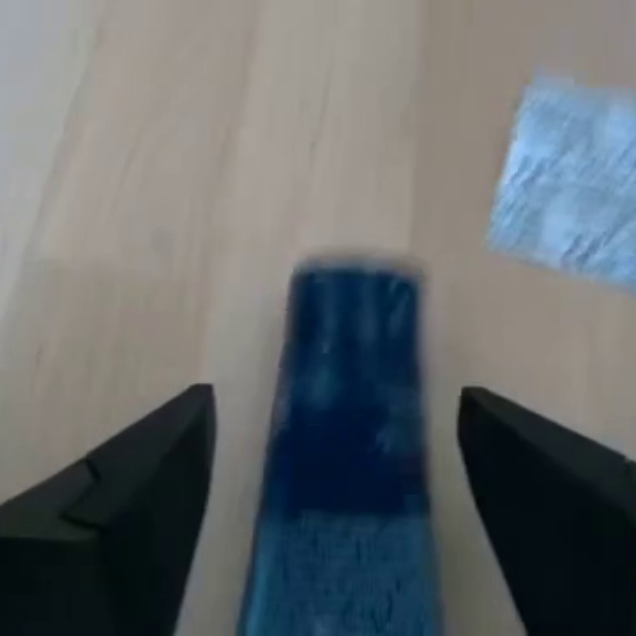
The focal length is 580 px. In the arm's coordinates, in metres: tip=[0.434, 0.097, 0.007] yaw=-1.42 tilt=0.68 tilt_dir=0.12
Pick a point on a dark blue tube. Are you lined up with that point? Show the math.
Dark blue tube: pixel (348, 440)
Where the gripper would land, going straight down: (344, 411)
Gap right in the picture ~ -0.001 m
Gap up in the picture ~ -0.007 m
Picture right, in the arm's axes = (cos(yaw), sin(yaw)) = (cos(-1.42), sin(-1.42)) = (0.150, -0.989)
Picture up, in the arm's axes = (-sin(yaw), cos(yaw)) = (0.989, 0.150)
Move = gap right * picture right + gap up * picture up = -0.001 * (0.150, -0.989) + (-0.007) * (0.989, 0.150) = (-0.007, 0.000) m
New position = tip + move = (0.434, 0.097) + (-0.007, 0.000) = (0.427, 0.097) m
Distance to move = sqrt((-0.007)**2 + 0.000**2) = 0.007 m
Lined up (within 0.02 m)? 0.007 < 0.02, so yes
